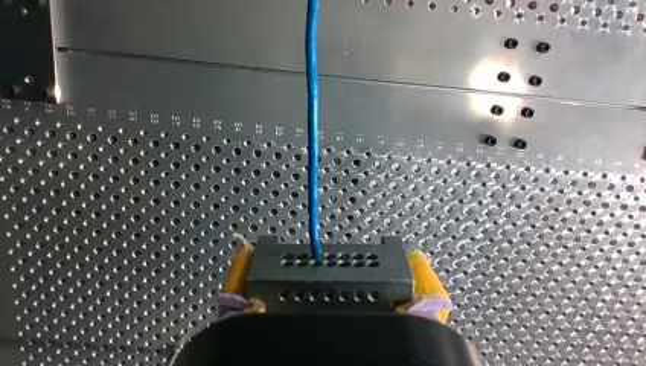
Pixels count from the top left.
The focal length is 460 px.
distance from camera to the point at 246,32: 16.5 inches
the point at 588,310–the point at 562,23 distance: 12.2 inches
range to the point at 485,232: 19.1 inches
sensor-to-point at 159,311 distance: 20.0 inches
the point at 58,272 z-depth: 19.3 inches
